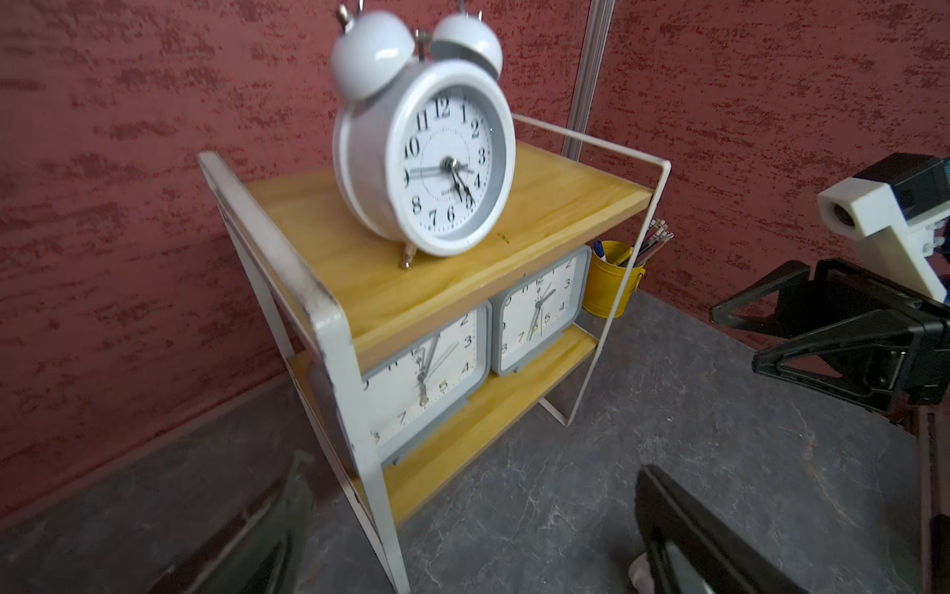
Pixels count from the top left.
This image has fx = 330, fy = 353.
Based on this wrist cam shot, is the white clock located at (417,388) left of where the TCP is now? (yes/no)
Yes
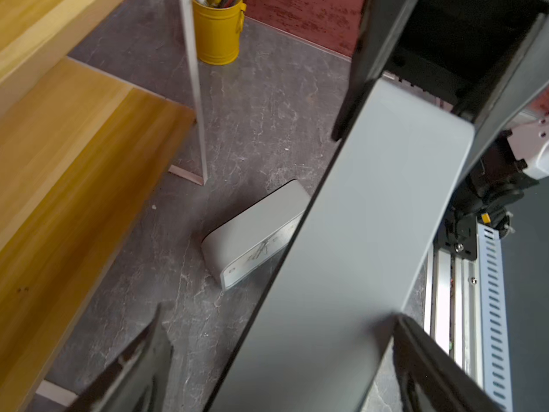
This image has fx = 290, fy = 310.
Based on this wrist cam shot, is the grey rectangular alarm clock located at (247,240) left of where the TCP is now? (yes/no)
Yes
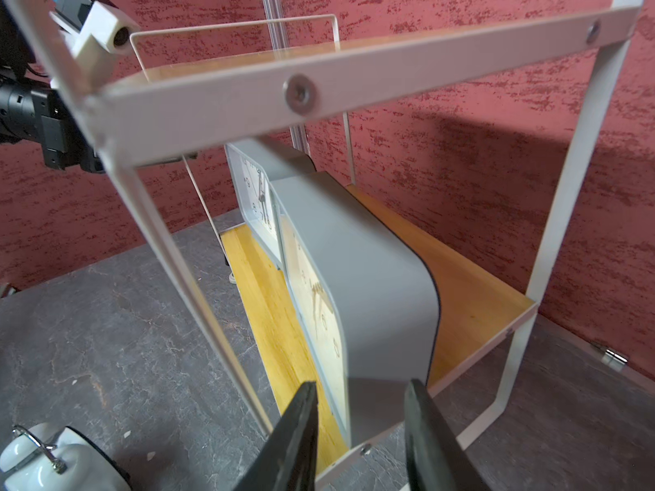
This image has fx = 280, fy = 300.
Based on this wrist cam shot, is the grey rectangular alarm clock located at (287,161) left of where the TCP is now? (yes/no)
Yes
